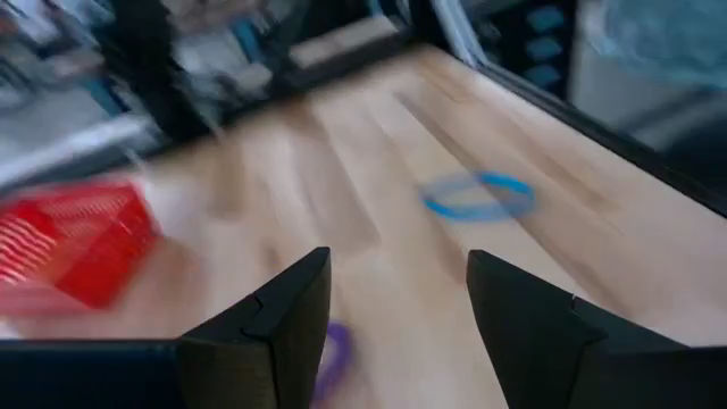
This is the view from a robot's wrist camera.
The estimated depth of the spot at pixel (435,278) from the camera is 23.0 centimetres.
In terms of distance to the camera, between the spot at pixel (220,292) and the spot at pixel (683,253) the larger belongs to the spot at pixel (220,292).
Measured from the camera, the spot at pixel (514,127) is 32.1 centimetres away.
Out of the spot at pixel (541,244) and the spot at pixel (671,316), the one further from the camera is the spot at pixel (541,244).
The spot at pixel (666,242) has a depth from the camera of 20.5 centimetres.
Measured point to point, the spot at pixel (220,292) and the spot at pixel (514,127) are 27.6 centimetres apart.
